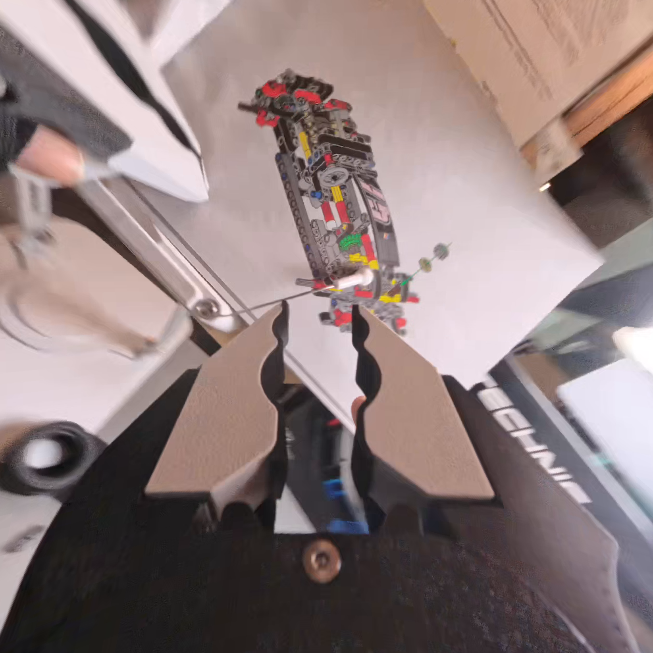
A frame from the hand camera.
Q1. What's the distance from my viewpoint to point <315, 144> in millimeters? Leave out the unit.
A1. 176

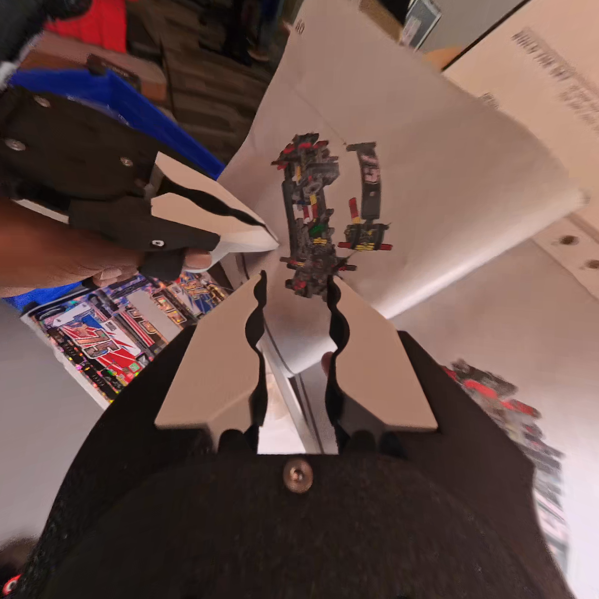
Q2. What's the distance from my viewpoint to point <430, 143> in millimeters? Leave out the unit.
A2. 142

